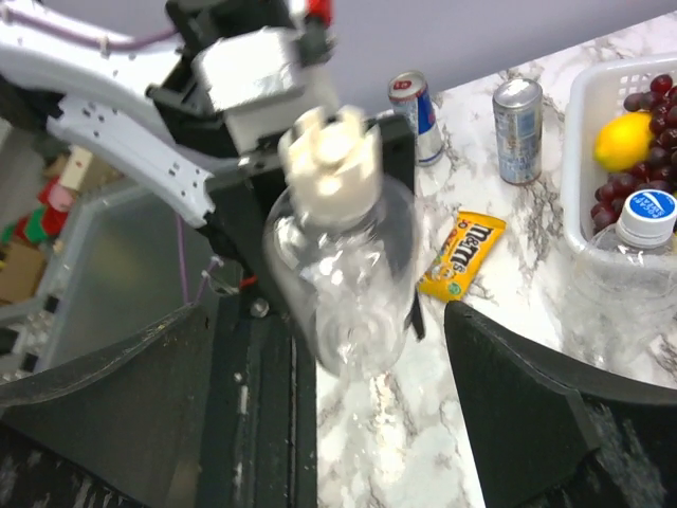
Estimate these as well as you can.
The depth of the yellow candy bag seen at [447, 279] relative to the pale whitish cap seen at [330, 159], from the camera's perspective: farther.
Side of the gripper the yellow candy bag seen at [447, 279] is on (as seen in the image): right
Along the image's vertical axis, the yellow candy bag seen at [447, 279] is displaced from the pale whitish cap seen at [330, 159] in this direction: down.
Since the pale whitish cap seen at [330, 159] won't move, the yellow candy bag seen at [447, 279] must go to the left in the image to meet it.
